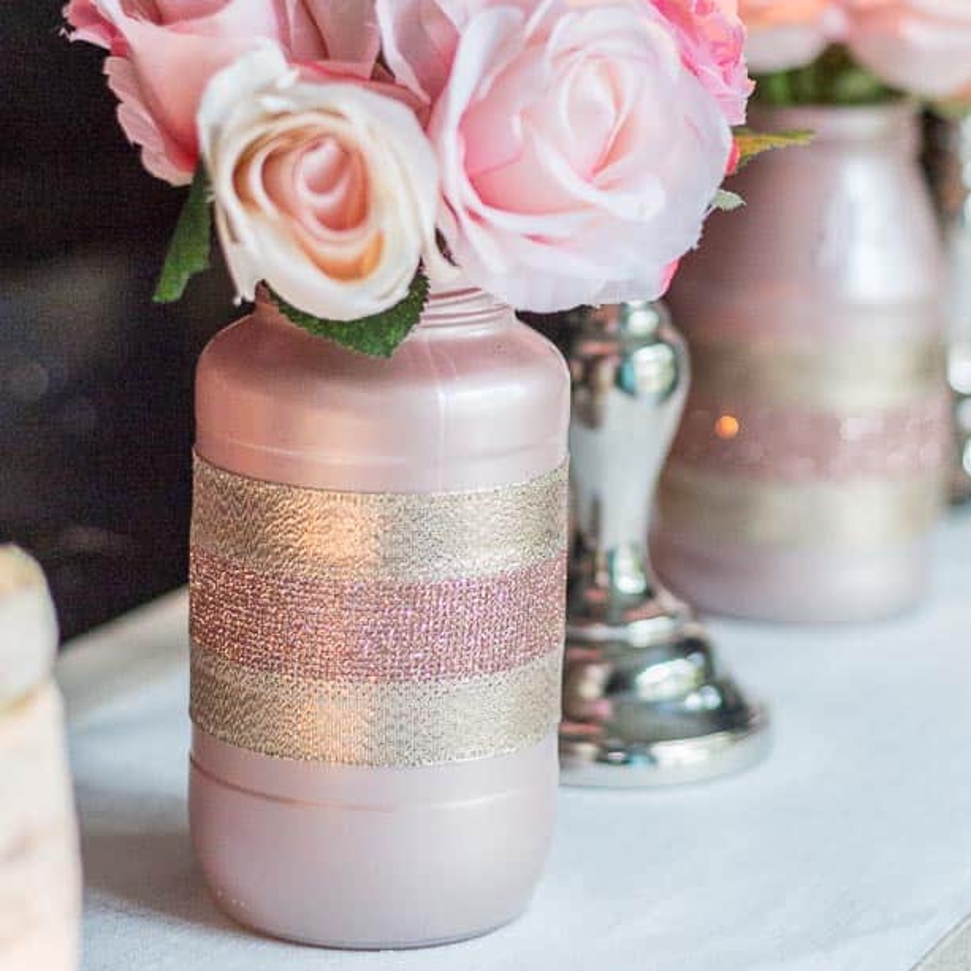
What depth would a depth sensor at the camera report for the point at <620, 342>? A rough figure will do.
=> 1008 mm
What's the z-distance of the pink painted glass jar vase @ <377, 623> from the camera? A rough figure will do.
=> 850 mm
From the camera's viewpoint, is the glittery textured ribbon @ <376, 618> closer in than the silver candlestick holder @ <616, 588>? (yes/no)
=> Yes
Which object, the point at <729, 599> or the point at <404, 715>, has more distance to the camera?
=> The point at <729, 599>
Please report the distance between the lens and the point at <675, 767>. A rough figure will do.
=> 992 mm
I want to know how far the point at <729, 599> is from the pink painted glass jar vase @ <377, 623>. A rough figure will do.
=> 299 mm
